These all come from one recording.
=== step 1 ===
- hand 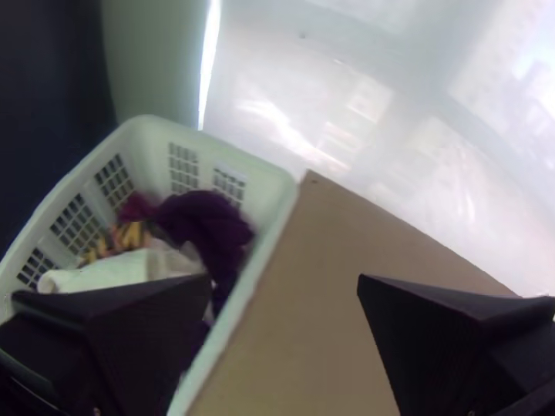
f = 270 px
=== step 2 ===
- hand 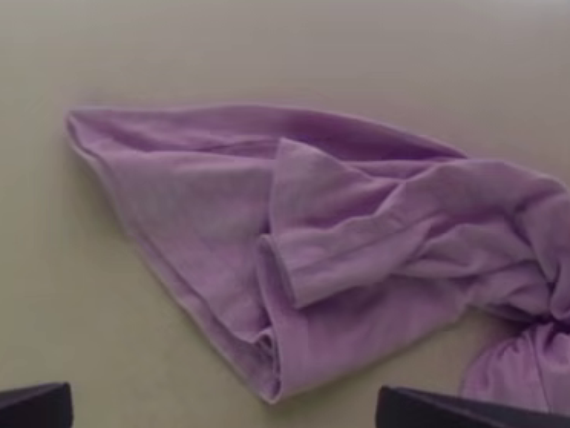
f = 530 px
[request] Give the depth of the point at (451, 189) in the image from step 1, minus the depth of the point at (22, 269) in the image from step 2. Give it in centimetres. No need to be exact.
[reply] 39
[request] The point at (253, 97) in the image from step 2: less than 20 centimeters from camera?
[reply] No.
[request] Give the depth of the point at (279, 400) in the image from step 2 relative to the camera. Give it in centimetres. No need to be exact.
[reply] 26
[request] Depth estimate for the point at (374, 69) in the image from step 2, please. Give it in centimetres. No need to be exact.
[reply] 42
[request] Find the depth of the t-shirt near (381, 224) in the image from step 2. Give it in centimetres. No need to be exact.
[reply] 31
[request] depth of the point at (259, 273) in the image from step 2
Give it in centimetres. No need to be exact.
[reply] 29
